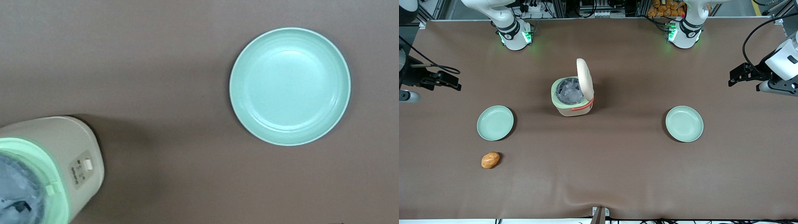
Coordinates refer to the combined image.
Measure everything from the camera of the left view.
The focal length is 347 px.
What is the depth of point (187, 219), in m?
0.66
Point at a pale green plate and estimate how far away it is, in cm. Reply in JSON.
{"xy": [291, 87], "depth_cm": 58.6}
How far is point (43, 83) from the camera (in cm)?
60.2
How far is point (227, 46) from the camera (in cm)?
58.1
